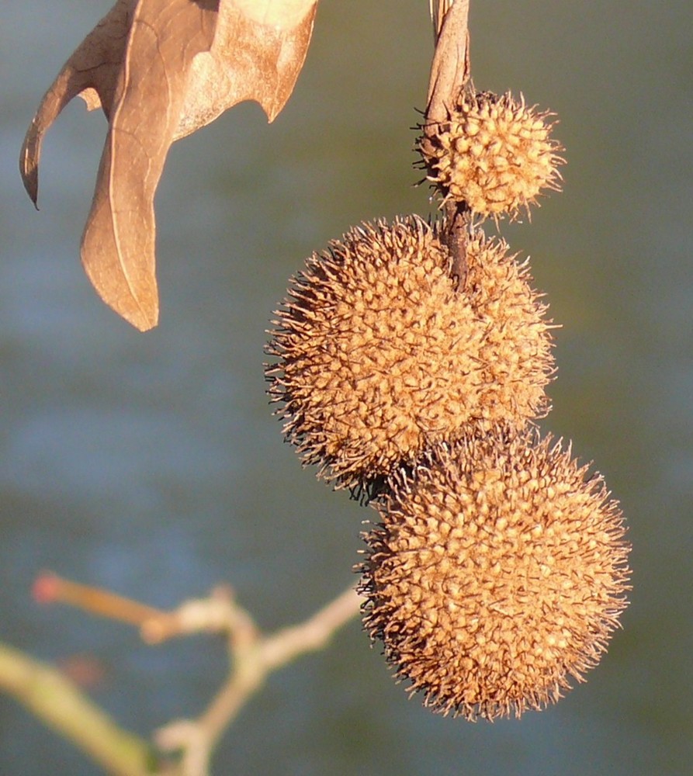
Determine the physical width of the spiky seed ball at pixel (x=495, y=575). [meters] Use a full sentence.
The width across the spiky seed ball at pixel (x=495, y=575) works out to 0.029 meters.
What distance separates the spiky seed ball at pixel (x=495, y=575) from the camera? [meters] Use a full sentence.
The distance between the camera and the spiky seed ball at pixel (x=495, y=575) comes out to 0.169 meters.
